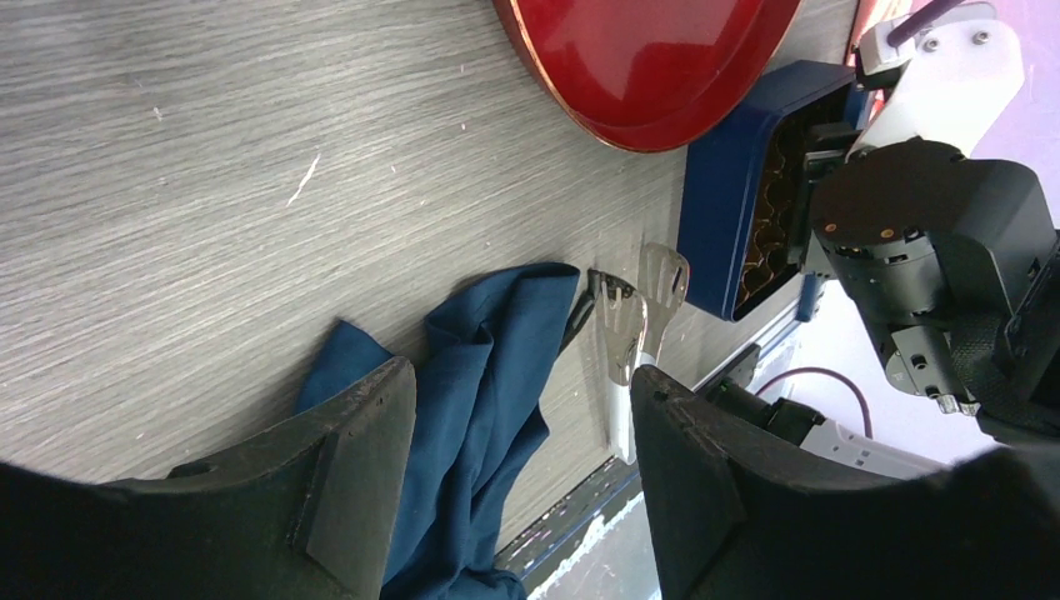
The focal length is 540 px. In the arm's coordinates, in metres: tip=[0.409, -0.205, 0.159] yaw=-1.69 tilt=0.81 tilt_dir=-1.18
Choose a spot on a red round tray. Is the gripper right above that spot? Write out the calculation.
Red round tray: pixel (645, 65)
Where the gripper would land: (311, 231)
Gap right in the image ≈ 0.222 m
Gap up in the image ≈ 0.054 m
Image right, in the arm's axes = (cos(yaw), sin(yaw)) = (cos(-1.69), sin(-1.69)) = (-0.119, -0.993)
Image up, in the arm's axes = (-sin(yaw), cos(yaw)) = (0.993, -0.119)
Move = gap right × image right + gap up × image up = 0.222 × (-0.119, -0.993) + 0.054 × (0.993, -0.119) = (0.027, -0.227) m
Target = tip + move = (0.409, -0.205) + (0.027, -0.227) = (0.436, -0.432) m
Length of the move = √(0.027² + (-0.227)²) = 0.229 m
Lined up (within 0.02 m)? 0.229 ≥ 0.02, so no
